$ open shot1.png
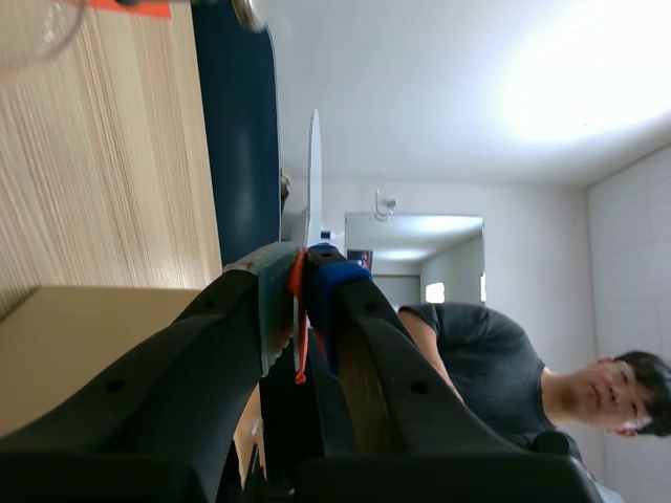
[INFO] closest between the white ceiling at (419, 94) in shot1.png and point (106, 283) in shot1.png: point (106, 283) in shot1.png
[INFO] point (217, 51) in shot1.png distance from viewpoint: 50 centimeters
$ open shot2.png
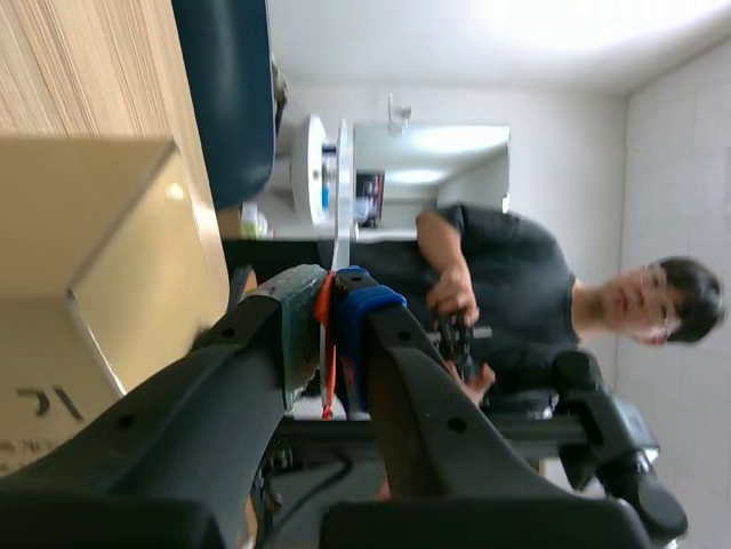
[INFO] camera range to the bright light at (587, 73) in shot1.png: 147 centimeters
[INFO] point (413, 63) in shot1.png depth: 147 centimeters
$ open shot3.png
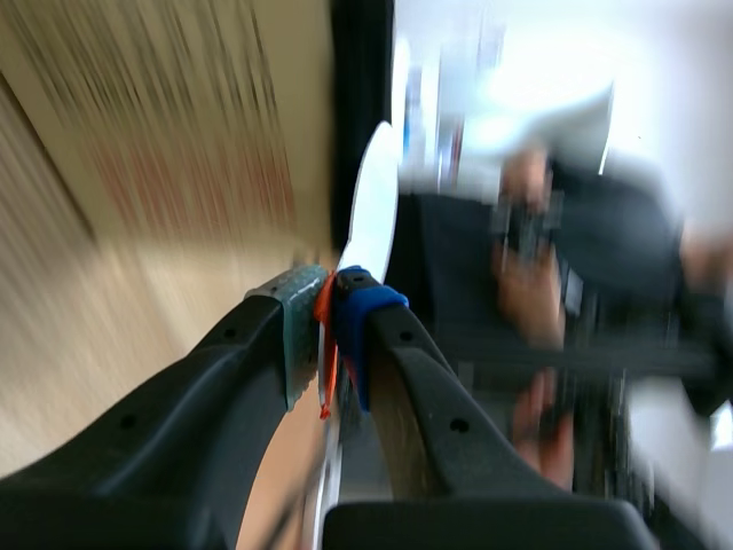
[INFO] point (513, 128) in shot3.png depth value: 245 centimeters
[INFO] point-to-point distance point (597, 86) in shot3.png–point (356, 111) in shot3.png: 259 centimeters
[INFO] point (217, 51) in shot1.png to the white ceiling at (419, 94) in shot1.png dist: 131 centimeters
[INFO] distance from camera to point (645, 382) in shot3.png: 73 centimeters
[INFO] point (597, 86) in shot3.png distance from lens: 227 centimeters
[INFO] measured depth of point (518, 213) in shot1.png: 257 centimeters
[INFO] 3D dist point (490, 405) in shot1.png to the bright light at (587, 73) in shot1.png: 124 centimeters
